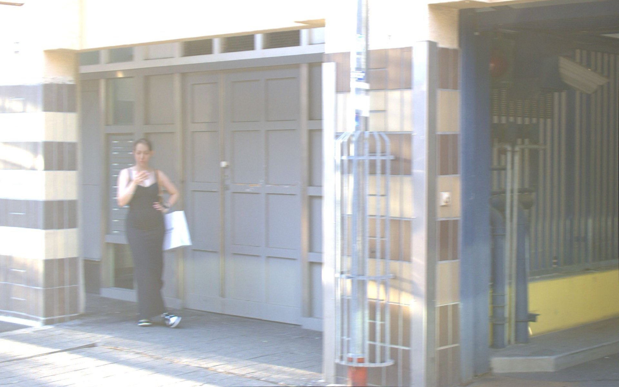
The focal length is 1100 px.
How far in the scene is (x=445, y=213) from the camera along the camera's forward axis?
6.40 metres

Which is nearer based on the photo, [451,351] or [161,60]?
[451,351]

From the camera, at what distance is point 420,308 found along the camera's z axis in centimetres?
648

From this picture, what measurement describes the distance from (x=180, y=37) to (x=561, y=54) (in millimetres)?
2769

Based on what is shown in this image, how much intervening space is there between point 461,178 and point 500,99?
1.01 metres

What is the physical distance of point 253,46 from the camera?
9.47 metres

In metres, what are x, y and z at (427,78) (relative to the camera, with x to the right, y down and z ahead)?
(0.70, -0.64, 6.42)

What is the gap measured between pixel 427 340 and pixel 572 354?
1445mm

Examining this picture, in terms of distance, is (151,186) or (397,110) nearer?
(397,110)

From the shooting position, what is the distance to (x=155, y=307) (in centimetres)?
906

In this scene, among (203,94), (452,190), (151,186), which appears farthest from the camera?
(203,94)

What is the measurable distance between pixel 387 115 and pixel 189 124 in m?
3.82

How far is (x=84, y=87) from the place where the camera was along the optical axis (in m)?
9.73

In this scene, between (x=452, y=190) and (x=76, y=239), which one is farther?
(x=76, y=239)

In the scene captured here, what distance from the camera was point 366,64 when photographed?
21.2 feet

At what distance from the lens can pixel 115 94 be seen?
10.9 metres

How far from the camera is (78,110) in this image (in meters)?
9.31

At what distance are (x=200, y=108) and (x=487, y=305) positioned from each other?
4.09 m

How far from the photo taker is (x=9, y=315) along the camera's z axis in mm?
9617

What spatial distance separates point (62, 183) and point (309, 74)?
2.26 meters

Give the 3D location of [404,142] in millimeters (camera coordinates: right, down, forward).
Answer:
(567, -277, 6465)

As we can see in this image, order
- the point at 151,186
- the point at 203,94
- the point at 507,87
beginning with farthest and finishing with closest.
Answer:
the point at 203,94, the point at 151,186, the point at 507,87

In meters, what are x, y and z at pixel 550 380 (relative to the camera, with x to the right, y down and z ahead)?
(1.54, 1.20, 7.00)
